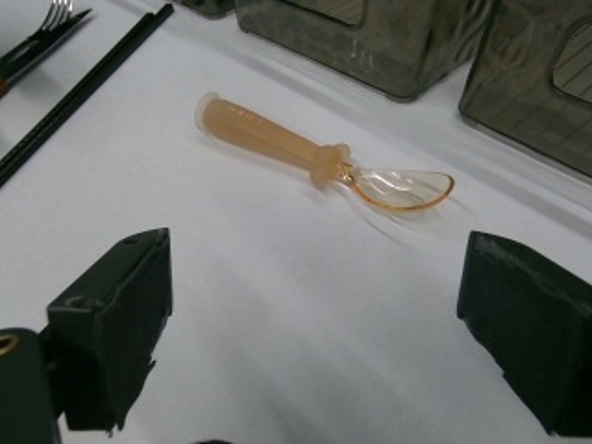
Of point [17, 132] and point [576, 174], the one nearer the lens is point [576, 174].
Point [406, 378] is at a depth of 13.0 cm.
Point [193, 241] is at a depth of 16.8 cm.
